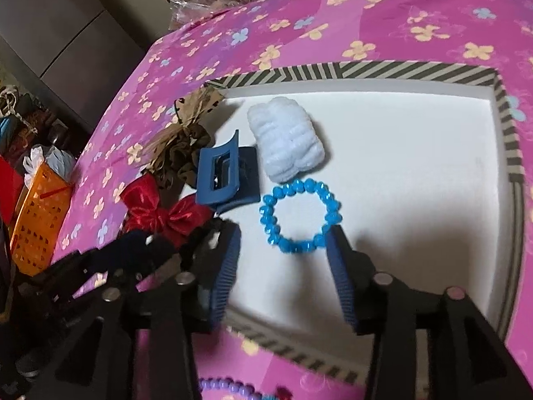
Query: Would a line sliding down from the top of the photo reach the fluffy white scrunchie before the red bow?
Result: yes
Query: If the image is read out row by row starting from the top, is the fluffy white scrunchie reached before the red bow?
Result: yes
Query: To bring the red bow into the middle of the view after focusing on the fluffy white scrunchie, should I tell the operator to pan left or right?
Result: left
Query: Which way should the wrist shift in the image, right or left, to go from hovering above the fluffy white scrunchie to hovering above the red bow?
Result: left
